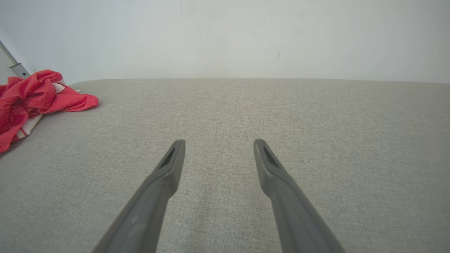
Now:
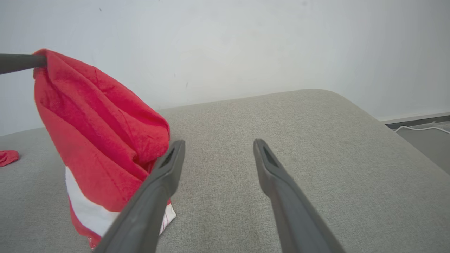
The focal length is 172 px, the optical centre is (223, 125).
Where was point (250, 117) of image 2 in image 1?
[395, 109]
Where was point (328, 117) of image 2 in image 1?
out of view
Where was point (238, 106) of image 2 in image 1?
[367, 91]
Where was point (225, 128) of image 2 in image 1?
[359, 118]
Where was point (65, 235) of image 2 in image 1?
hidden
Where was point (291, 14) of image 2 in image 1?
out of view
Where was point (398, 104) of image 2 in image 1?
out of view
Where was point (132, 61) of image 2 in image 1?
[222, 15]
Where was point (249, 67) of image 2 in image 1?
[371, 40]
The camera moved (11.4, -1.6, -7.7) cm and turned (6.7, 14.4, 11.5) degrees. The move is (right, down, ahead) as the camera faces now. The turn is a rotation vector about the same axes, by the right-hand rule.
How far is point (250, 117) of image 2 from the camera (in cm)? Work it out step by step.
Same point in image 1: (395, 109)
Lens distortion: too large to triangulate
Estimated depth ≈ 36.6 cm
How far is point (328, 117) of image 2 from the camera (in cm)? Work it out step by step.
Same point in image 1: out of view, so can't triangulate
Estimated depth ≈ 35.0 cm
